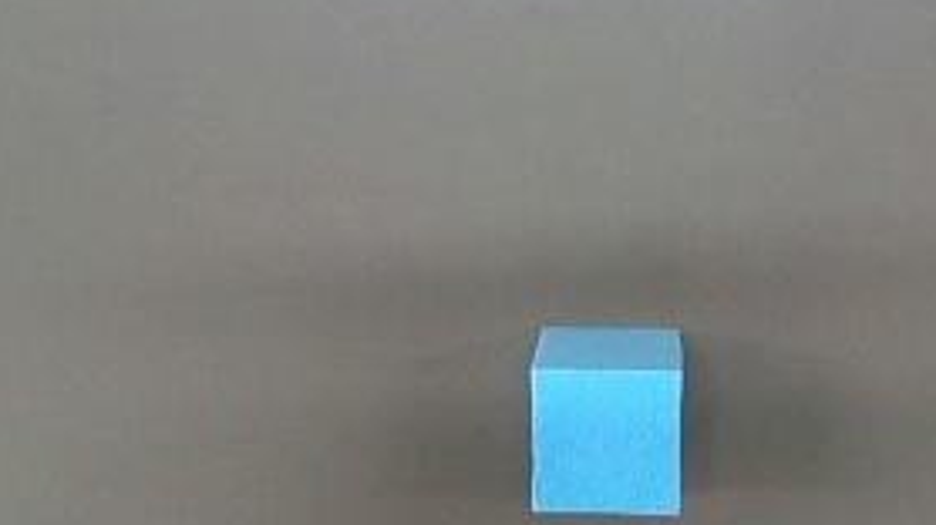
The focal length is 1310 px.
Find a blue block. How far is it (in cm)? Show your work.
Position in the image: (600, 381)
Endpoints: (533, 420), (678, 420)
Size in pixels = 678 − 533 = 145 px
Actual size ≈ 5.7 cm
Depth = focal length × actual size ÷ size in pixels = 1310 × 5.7 ÷ 145 = 51.5 cm
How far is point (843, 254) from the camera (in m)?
0.566
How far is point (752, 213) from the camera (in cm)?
56.5
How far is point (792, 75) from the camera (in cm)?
55.6
